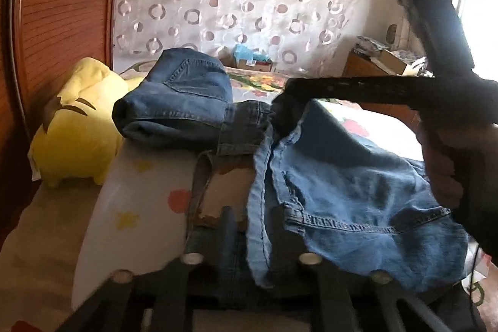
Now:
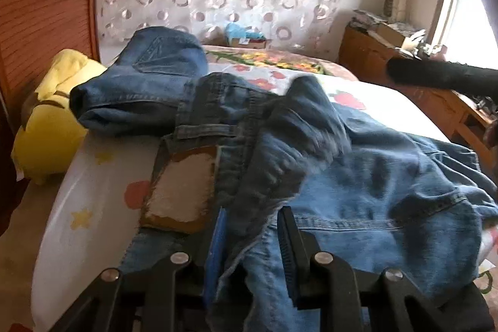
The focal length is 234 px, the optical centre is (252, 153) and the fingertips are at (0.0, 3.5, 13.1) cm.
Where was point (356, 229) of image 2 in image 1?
[365, 231]
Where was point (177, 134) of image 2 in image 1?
[221, 151]
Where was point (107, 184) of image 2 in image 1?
[150, 190]
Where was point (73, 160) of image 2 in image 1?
[110, 167]
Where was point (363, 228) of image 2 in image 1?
[371, 231]
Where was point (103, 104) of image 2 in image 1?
[147, 117]
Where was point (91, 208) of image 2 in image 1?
[136, 211]
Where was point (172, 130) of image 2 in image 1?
[213, 146]
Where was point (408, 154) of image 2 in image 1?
[406, 175]
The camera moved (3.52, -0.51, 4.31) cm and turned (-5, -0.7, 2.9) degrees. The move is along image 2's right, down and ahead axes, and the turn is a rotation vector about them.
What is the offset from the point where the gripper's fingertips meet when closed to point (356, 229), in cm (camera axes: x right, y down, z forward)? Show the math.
Match in image 1: (365, 231)
Lens distortion: too large to triangulate
Estimated depth: about 16.1 cm
Right of the camera: about 8.0 cm
Down from the camera: about 5.8 cm
Offset = (right, down, depth) - fingertips = (8.0, 5.8, 16.1) - (0.0, 3.5, 13.1) = (8.0, 2.3, 3.0) cm
Would the fingertips close on that exact spot? no
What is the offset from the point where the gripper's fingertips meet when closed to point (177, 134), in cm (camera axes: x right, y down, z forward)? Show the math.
Match in image 1: (221, 151)
Lens distortion: small
Corrected for the turn = (221, 151) rotated by (5, 0.7, -2.9) degrees = (223, 132)
Parallax in x = 223 - 177 = 46 px
Pixels from centre = 223 - 252 = -29 px
Depth = (focal length * move right - pixels from centre * move ahead) / parallax = (234 * 3.52 - (-29) * 4.31) / 46 = (823.68 - (-124.99)) / 46 = 948.67 / 46 = 20.6 cm
Right of the camera: about -6.8 cm
Down from the camera: about -1.7 cm
Offset = (right, down, depth) - fingertips = (-6.8, -1.7, 20.6) - (0.0, 3.5, 13.1) = (-6.8, -5.2, 7.5) cm
Would the fingertips close on that exact spot? no
